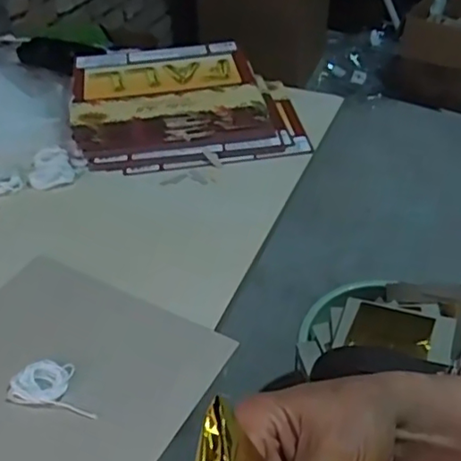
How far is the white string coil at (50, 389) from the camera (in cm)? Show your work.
Edges: (6, 398), (97, 416)
Physical size ≈ 6.2 cm
Apparent size = √((97 − 6)² + (416 − 398)²) = 93 px
Focal length ≈ 600 px
Depth = focal length × physical size ÷ apparent size = 600 × 6.2 ÷ 93 = 40.0 cm
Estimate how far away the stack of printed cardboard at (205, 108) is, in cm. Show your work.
Edges: (71, 127), (292, 103)
Physical size ≈ 24.1 cm
Apparent size = √((292 − 71)² + (127 − 103)²) = 222 px
Depth = focal length × physical size ÷ apparent size = 600 × 24.1 ÷ 222 = 65.1 cm
